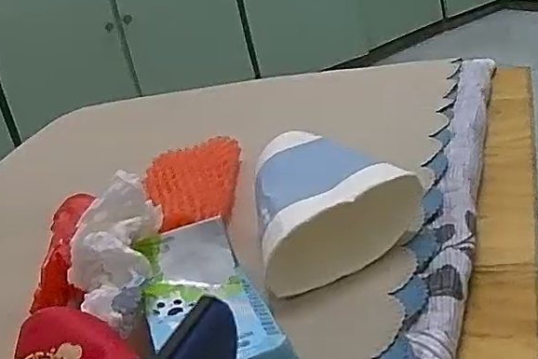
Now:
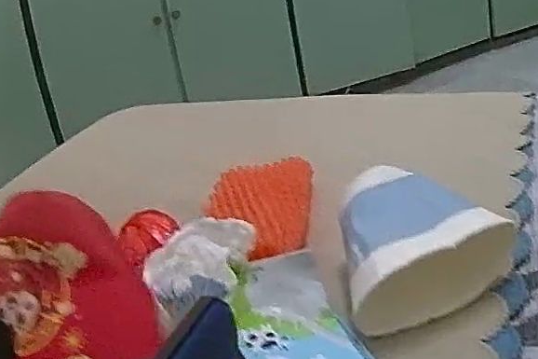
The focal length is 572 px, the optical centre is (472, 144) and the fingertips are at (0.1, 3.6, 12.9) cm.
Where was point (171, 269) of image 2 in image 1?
[88, 245]
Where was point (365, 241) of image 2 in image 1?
[272, 203]
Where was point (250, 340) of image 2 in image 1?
[158, 308]
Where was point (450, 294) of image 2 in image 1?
[357, 250]
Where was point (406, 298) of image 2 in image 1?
[310, 257]
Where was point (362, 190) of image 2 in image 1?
[272, 156]
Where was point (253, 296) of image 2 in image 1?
[166, 266]
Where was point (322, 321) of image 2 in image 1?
[228, 286]
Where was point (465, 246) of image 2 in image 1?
[364, 200]
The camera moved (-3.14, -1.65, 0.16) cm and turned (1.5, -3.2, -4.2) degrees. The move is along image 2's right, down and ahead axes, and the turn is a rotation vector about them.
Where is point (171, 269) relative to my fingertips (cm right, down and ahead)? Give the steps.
In image 1: (88, 245)
Lens distortion: too large to triangulate
Depth ≈ 20.6 cm
Right of the camera ≈ -12.3 cm
Down from the camera ≈ 5.1 cm
From the fingertips = (right, down, depth) - fingertips = (-12.3, 5.1, 20.6) - (0.1, 3.6, 12.9) = (-12.4, 1.5, 7.7) cm
Would the fingertips close on that exact spot? no
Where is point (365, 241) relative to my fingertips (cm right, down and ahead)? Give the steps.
In image 1: (272, 203)
Lens distortion: too large to triangulate
Depth ≈ 25.6 cm
Right of the camera = (x - centre x) · depth / focal length = (365 - 472) · 25.6 / 572 = -4.8 cm
Down from the camera = (y - centre y) · depth / focal length = (241 - 144) · 25.6 / 572 = 4.3 cm
From the fingertips = (right, down, depth) - fingertips = (-4.8, 4.3, 25.6) - (0.1, 3.6, 12.9) = (-4.9, 0.7, 12.7) cm
Would the fingertips close on that exact spot? no
